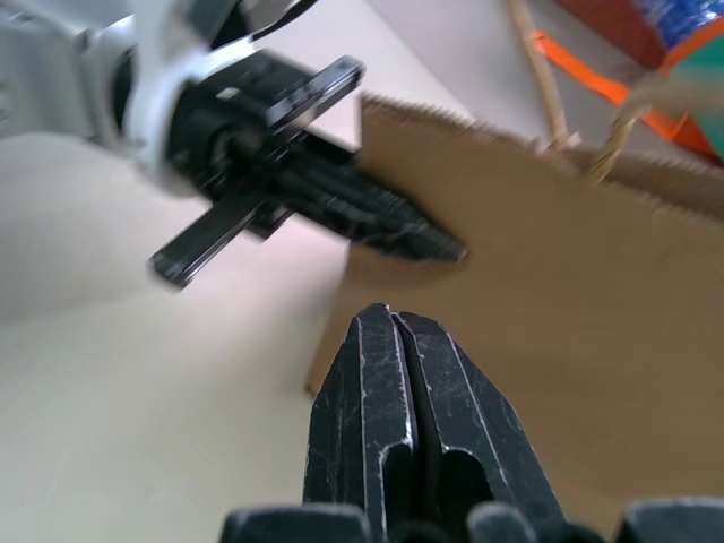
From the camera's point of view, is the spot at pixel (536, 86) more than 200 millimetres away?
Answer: yep
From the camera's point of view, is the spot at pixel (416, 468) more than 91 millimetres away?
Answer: nope
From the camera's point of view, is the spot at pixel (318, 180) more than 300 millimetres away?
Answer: nope
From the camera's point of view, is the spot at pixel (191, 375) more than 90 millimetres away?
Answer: yep
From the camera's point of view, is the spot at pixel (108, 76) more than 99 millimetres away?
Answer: yep
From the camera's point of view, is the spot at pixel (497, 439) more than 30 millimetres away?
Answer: yep
